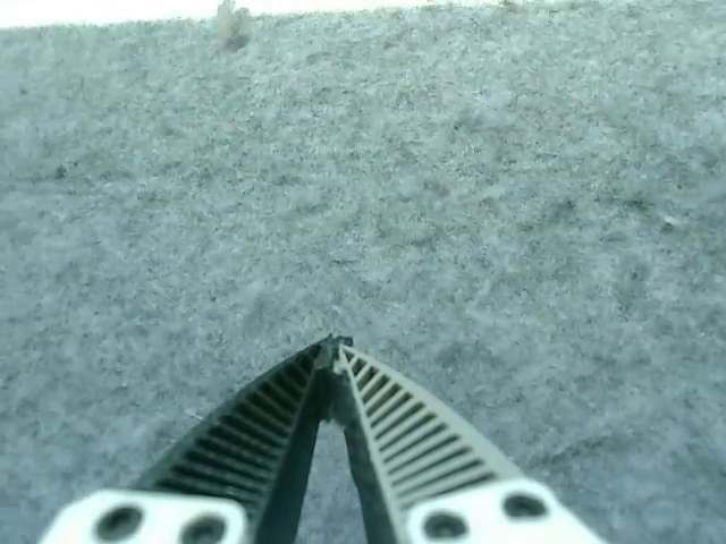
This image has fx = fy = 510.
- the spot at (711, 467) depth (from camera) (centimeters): 14.4
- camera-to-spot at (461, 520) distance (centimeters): 7.2
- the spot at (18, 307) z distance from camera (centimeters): 18.4
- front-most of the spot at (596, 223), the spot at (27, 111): spot at (596, 223)
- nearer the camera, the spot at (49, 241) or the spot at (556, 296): spot at (556, 296)
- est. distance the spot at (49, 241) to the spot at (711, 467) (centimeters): 23.2
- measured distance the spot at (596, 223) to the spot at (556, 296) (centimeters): 3.1
